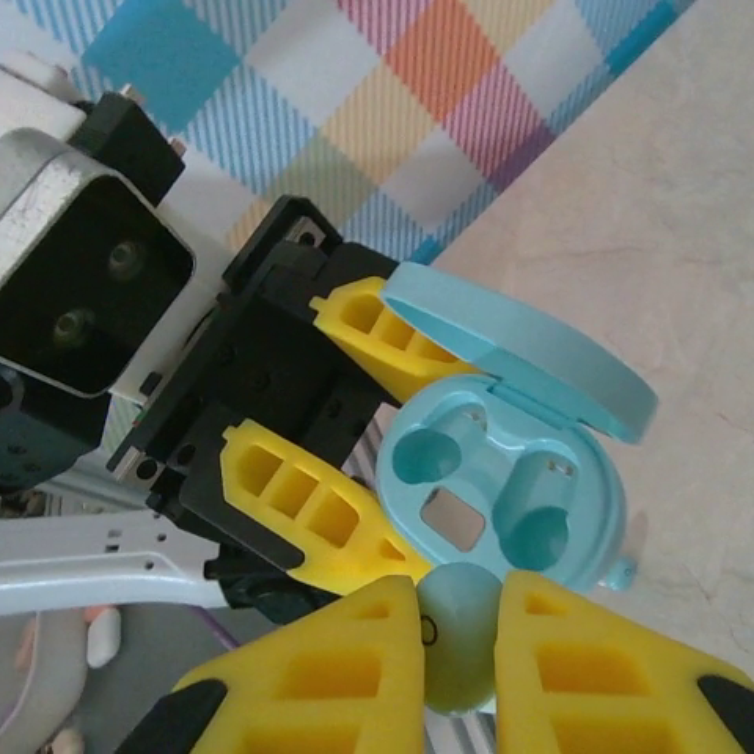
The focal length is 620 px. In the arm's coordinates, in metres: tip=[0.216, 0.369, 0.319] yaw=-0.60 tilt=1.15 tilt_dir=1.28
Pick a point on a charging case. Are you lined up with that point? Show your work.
Charging case: at (497, 487)
Spot straight below the gripper: (458, 612)
Gap right in the image: about -0.004 m
Gap up in the image: about 0.029 m
Image right, in the arm's axes = (cos(yaw), sin(yaw)) = (cos(-0.60), sin(-0.60)) = (0.825, -0.565)
Image up, in the arm's axes = (-sin(yaw), cos(yaw)) = (0.565, 0.825)
Move = gap right * image right + gap up * image up = -0.004 * (0.825, -0.565) + 0.029 * (0.565, 0.825) = (0.013, 0.026) m
New position = tip + move = (0.216, 0.369) + (0.013, 0.026) = (0.229, 0.395) m
Distance to move = sqrt(0.013^2 + 0.026^2) = 0.029 m
Lined up (within 0.02 m)? 0.029 >= 0.02, so no
